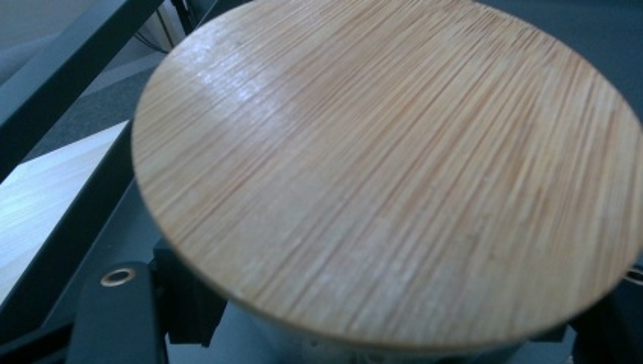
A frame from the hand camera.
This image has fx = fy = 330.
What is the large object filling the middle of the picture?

It is a round wooden lid with a striped grain.

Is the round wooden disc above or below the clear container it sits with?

Above

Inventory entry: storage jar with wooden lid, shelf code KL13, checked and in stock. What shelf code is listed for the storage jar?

The shelf code listed for the storage jar is KL13.

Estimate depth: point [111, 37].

approx. 16.7 cm

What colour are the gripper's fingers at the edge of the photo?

Black or dark grey

